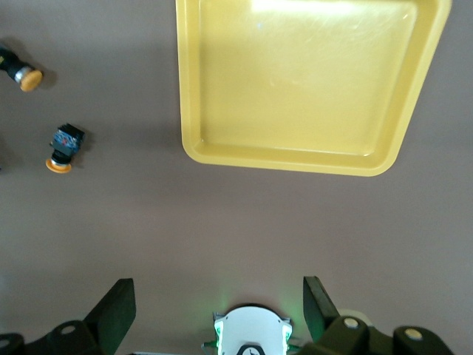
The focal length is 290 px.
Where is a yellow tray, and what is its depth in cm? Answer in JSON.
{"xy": [303, 85], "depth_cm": 41.9}
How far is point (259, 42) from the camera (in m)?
0.396
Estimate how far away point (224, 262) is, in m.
0.610
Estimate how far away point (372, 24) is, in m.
0.373
